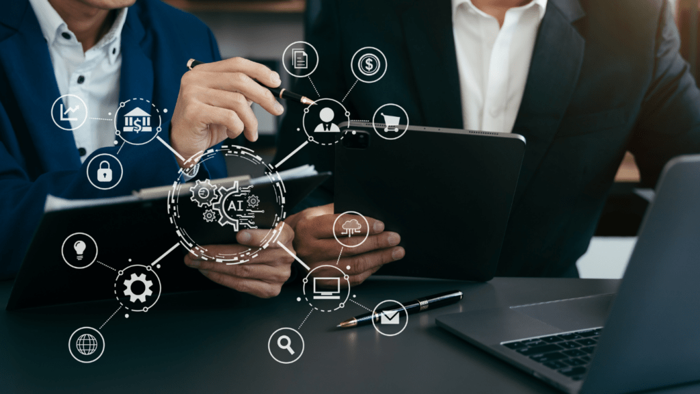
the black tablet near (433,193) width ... 21.0cm
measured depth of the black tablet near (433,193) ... 67.8cm
